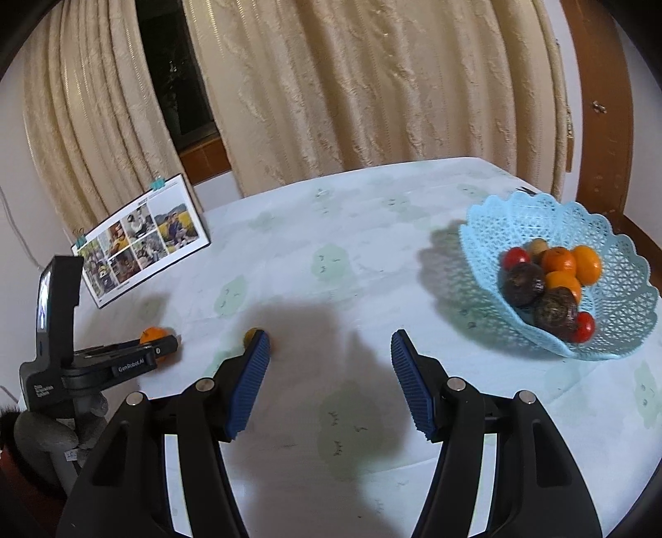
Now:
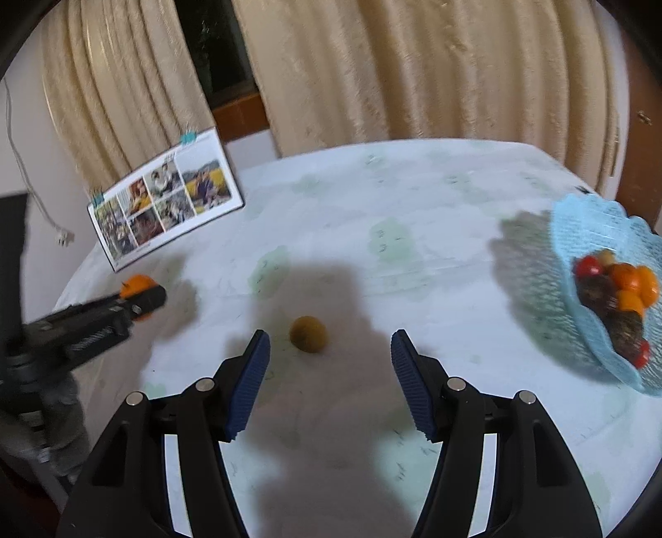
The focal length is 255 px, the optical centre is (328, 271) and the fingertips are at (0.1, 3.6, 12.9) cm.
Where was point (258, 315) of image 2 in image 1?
[221, 333]
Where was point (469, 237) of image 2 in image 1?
[400, 251]
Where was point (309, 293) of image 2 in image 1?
[261, 311]
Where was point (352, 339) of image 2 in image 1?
[295, 345]
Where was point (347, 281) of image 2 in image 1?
[292, 298]
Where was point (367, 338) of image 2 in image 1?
[307, 343]
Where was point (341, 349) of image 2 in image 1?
[287, 354]
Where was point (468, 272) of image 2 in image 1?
[396, 280]
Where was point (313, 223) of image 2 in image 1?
[266, 253]
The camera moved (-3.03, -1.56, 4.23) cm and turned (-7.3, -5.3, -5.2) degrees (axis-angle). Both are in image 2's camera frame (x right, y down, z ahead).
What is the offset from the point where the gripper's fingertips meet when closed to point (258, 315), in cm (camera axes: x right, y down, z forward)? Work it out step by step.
Match in image 1: (221, 333)
Lens distortion: too large to triangulate
Depth by eye ≈ 21.4 cm
Right of the camera ≈ -6.1 cm
Down from the camera ≈ 3.8 cm
Offset = (right, down, depth) − fingertips = (-6.1, 3.8, 21.4) − (0.1, 3.6, 12.9) = (-6.2, 0.2, 8.5) cm
Is that point where the fingertips would close? no
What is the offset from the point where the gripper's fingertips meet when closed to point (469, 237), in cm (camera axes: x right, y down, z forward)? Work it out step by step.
Match in image 1: (400, 251)
Lens distortion: too large to triangulate
Depth by eye ≈ 22.2 cm
Right of the camera ≈ 14.0 cm
Down from the camera ≈ -3.3 cm
Offset = (right, down, depth) − fingertips = (14.0, -3.3, 22.2) − (0.1, 3.6, 12.9) = (13.9, -6.9, 9.3) cm
Is that point where the fingertips would close? no
